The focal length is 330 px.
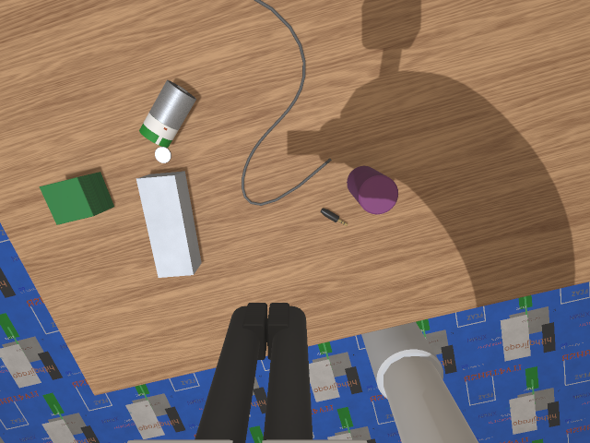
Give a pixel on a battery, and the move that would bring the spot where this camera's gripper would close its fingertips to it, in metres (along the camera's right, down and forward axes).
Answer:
(167,114), offset (-0.120, -0.148, 0.201)

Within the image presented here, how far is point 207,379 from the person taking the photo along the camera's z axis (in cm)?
132.3

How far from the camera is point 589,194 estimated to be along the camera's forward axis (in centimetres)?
38.9

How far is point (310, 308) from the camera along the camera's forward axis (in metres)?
0.433

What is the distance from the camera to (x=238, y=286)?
1.393 ft

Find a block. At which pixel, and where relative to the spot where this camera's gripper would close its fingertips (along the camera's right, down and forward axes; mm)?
(170,223), offset (-128, -37, 232)

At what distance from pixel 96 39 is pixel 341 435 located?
157.9 cm

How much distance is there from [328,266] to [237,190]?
147 millimetres

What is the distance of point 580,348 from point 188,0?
5.567ft

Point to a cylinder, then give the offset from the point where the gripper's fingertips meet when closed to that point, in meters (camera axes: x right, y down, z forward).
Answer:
(372, 189), offset (0.084, -0.070, 0.177)

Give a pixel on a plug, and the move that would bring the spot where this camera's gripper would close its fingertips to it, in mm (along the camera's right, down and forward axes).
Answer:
[332, 216], offset (55, -46, 255)

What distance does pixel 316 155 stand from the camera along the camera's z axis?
378 mm

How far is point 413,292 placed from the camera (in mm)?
426

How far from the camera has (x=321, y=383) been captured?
132.6 cm

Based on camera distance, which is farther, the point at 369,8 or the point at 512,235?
the point at 512,235

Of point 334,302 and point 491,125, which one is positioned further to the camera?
point 334,302

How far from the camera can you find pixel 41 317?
4.088 ft

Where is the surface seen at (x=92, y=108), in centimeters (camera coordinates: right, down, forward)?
(-22.4, -12.5, 36.4)

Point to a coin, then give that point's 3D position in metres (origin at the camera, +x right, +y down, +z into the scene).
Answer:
(162,154), at (-0.151, -0.076, 0.376)

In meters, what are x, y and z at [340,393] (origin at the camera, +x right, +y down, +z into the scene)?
(0.186, 0.701, 1.340)

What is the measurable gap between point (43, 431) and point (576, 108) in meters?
2.006
